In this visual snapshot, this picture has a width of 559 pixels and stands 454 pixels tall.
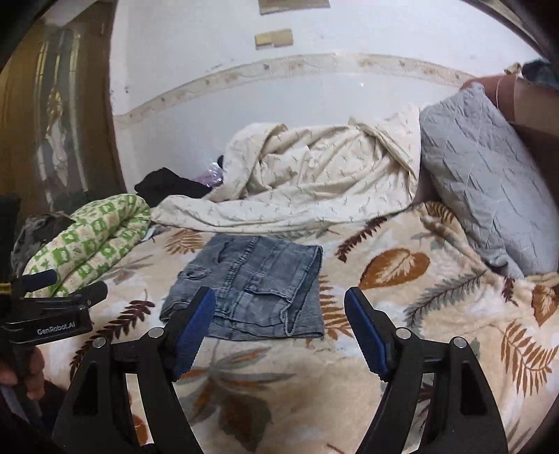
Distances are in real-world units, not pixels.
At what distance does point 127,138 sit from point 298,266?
138.5cm

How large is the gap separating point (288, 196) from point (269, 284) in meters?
0.35

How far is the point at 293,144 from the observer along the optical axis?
2.035ft

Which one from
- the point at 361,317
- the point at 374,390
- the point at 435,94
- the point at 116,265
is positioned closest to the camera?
the point at 361,317

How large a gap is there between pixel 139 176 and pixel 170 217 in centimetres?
85.8

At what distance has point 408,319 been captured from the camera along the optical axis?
0.24 metres

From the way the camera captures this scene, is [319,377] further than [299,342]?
No

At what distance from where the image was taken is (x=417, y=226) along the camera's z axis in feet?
1.52

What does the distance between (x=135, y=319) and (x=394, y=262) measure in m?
0.47

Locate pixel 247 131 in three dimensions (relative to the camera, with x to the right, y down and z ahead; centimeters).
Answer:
(-9.2, -30.6, 59.0)

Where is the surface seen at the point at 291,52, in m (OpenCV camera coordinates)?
(0.058, -0.768, 0.668)

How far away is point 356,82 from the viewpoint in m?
0.68

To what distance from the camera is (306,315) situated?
253 mm

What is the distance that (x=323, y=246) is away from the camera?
17.27 inches

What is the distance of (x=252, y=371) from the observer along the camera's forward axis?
0.21 metres

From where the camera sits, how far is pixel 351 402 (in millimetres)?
159

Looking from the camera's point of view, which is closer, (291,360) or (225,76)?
(291,360)
